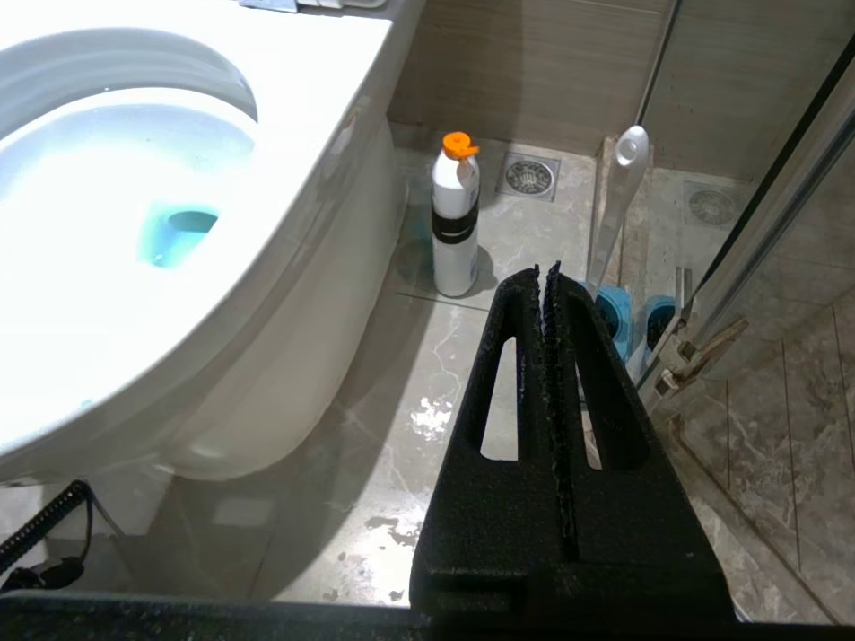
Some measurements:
With the gripper opened to 14 cm, will the white cleaner bottle fit between the fingers? (Y/N) Y.
In this picture, how far from the camera is the white cleaner bottle, in centimeters? 67.1 cm.
